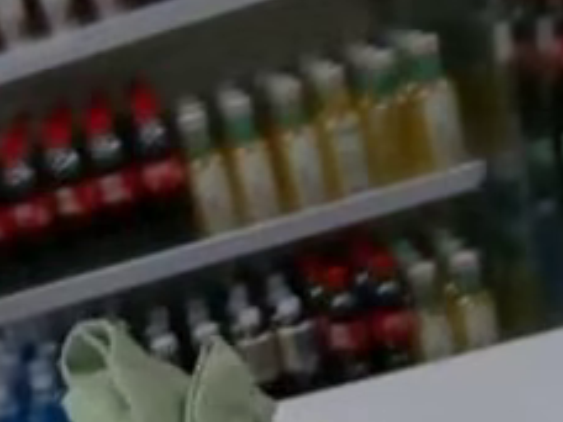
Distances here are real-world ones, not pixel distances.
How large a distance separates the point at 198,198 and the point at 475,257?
1.474ft

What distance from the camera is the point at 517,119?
1.243 m

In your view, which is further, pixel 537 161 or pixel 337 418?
pixel 537 161

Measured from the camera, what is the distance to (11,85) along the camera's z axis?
143.3 centimetres

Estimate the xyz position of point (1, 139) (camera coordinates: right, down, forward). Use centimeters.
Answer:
(-45.6, -11.8, 128.6)

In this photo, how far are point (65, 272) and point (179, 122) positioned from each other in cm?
29.4

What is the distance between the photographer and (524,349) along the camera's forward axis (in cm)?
61.1

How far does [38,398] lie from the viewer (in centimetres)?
127.5

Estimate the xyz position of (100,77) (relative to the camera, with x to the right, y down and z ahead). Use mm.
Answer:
(-332, -241, 1473)

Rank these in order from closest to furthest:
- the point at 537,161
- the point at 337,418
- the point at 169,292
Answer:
the point at 337,418 < the point at 537,161 < the point at 169,292

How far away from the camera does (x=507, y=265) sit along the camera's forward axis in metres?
1.348

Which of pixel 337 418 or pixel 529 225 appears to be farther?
pixel 529 225

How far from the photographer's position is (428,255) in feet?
4.724

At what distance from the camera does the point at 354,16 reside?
1.542 meters

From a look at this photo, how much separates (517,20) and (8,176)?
750mm

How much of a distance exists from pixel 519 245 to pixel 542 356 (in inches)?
28.97

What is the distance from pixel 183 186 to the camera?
50.15 inches

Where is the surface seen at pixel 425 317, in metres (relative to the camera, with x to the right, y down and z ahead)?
(0.226, 0.174, 1.369)

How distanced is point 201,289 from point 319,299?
0.837 feet

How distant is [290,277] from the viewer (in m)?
1.460

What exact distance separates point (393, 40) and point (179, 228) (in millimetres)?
444

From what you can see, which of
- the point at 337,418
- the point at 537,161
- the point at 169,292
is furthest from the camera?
the point at 169,292
